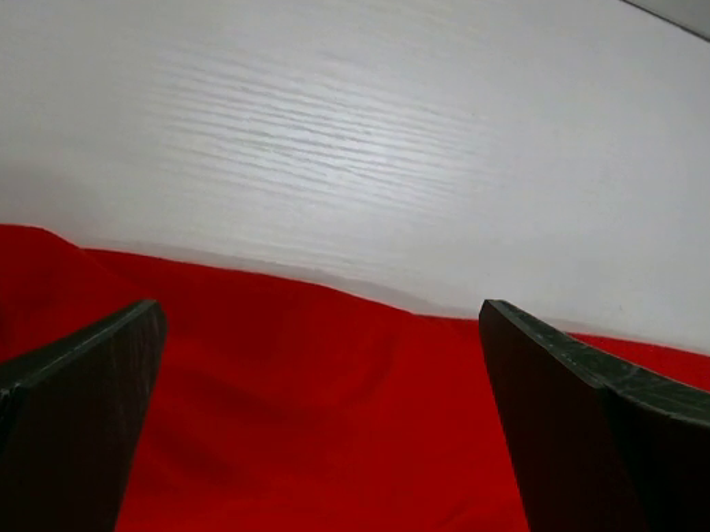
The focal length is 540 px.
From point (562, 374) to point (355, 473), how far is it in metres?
0.146

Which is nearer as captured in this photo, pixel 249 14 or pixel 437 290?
pixel 249 14

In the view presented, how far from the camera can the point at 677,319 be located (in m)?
0.300

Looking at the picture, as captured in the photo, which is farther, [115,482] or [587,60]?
[587,60]

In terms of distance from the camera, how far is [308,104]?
7.61 inches

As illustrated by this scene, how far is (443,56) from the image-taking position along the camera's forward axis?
21.2cm

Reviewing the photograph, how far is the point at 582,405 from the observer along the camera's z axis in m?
0.092

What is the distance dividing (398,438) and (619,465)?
157 millimetres

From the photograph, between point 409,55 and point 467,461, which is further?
point 467,461

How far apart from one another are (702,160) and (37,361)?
12.48 inches

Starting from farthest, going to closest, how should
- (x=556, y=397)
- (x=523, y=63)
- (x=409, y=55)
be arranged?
(x=523, y=63), (x=409, y=55), (x=556, y=397)

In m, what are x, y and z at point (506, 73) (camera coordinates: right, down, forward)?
(0.064, -0.082, 0.226)

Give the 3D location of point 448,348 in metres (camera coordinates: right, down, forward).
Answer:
(0.040, 0.035, 0.232)

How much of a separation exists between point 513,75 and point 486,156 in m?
0.036

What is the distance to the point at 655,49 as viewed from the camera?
0.850ft

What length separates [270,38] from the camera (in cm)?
18.4

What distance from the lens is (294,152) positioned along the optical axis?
0.194 metres

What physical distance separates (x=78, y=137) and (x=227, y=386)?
0.098m

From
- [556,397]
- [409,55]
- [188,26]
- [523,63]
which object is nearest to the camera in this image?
[556,397]

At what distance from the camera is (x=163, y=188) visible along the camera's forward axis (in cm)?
17.8

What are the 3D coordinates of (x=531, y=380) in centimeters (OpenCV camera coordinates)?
(3.7, 2.4, 11.5)

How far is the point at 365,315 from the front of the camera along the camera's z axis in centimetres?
21.3

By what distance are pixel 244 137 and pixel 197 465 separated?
4.70 inches
